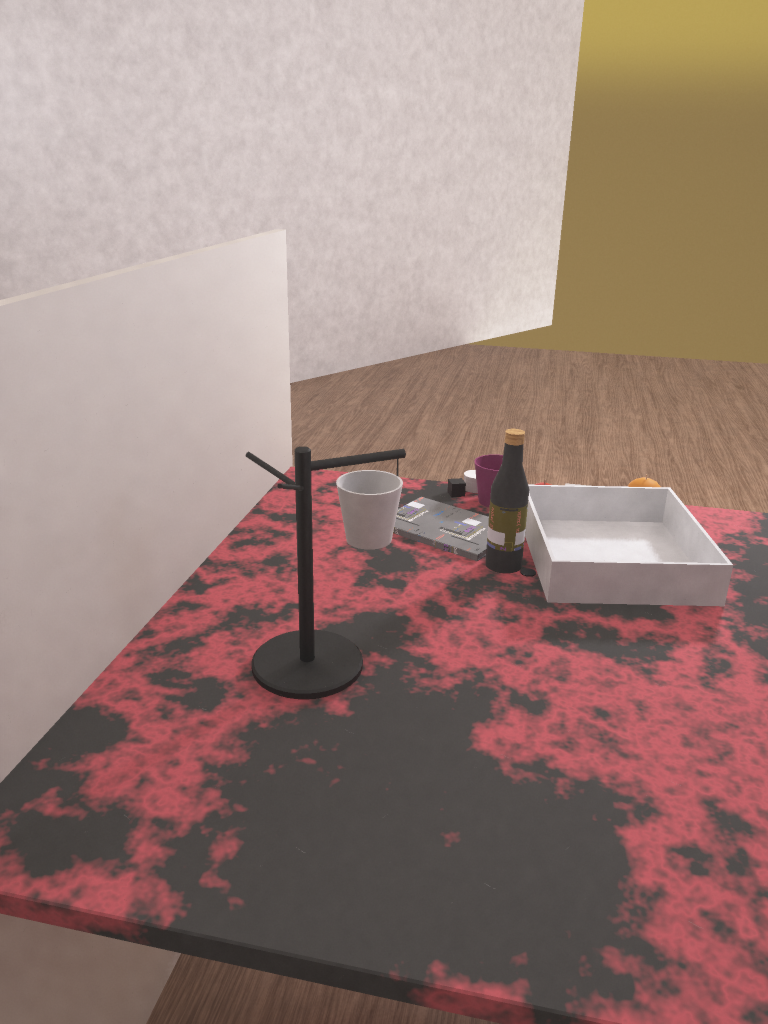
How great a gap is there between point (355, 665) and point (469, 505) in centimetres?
59.5

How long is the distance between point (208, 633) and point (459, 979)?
604 mm

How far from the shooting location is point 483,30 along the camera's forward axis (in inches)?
201.99

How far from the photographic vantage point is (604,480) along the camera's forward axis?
3.525 metres

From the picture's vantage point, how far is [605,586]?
123.6 centimetres

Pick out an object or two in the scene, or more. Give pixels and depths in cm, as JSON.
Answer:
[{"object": "book", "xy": [444, 527], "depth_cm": 145.8}, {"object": "cup", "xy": [369, 510], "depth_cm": 98.0}]

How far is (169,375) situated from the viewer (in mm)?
1162

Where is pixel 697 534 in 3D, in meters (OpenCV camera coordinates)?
(0.514, 0.037, 1.347)

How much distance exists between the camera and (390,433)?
4050mm

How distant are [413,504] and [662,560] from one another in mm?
456

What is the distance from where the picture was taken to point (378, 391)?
474.1cm

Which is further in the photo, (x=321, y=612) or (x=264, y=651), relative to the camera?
(x=321, y=612)

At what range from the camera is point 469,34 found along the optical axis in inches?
199.09

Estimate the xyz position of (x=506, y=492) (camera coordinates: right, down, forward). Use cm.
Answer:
(19.0, -3.0, 127.6)

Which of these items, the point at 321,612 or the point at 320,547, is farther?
the point at 320,547

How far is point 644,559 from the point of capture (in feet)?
4.525

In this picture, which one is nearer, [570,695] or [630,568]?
[570,695]

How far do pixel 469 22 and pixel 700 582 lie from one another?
490.3cm
